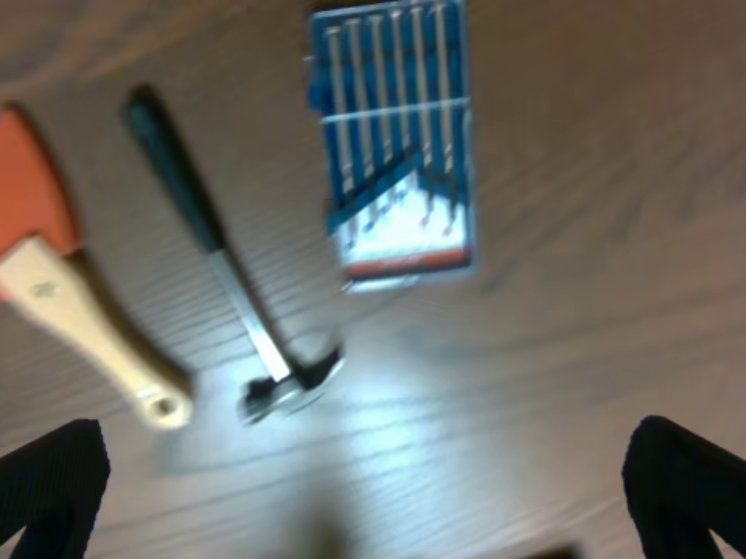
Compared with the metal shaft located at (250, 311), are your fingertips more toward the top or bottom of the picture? The fingertips are nearer the bottom of the picture than the metal shaft located at (250, 311).
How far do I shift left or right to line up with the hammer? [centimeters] Should be 3.6 centimetres left.
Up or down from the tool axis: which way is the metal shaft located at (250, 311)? You'd move down.
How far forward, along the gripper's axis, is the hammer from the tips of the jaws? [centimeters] Still 16.9 centimetres.
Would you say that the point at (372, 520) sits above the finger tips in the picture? No.
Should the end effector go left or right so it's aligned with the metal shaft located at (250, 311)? Looks like left.
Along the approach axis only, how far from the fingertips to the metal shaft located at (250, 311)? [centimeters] About 17.4 centimetres, forward only.
